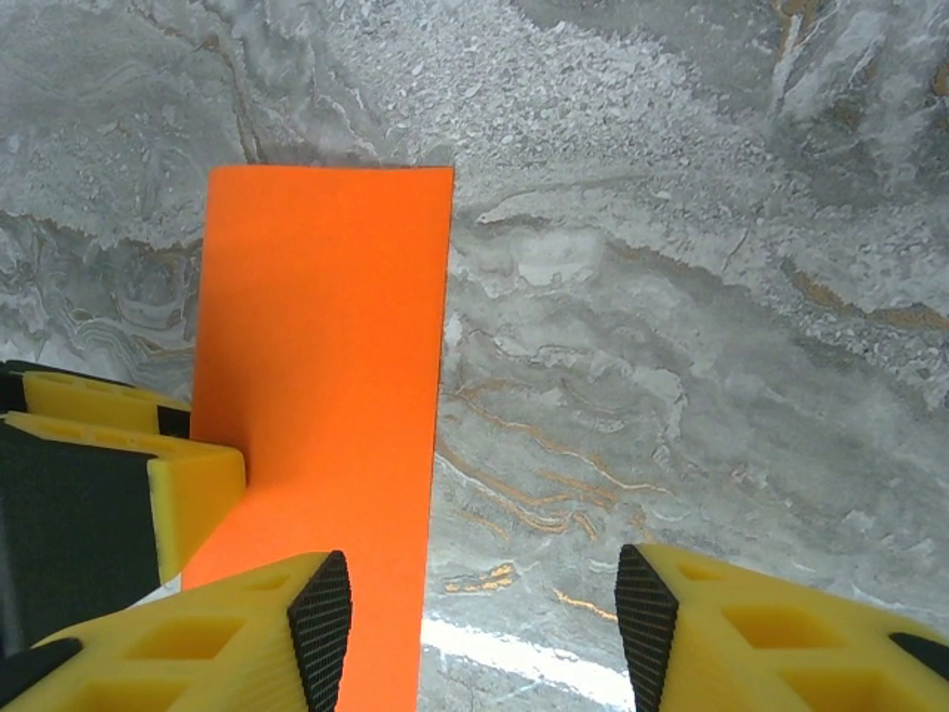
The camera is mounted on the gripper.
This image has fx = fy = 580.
Are you pointing at the orange paper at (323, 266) closely enough that the miss is under 2.5 centimeters? Reply YES or NO. Answer: NO
Going 14 centimeters along the direction the fingers point: short of the orange paper still? Reply YES or NO. Answer: NO
